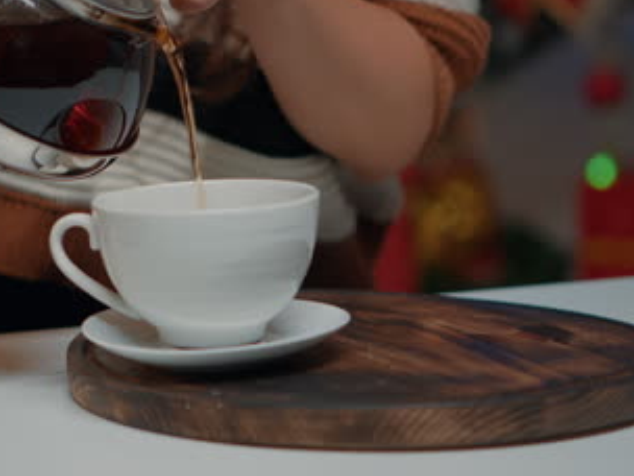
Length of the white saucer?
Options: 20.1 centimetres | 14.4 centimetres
14.4 centimetres
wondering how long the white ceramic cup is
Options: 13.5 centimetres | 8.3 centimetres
13.5 centimetres
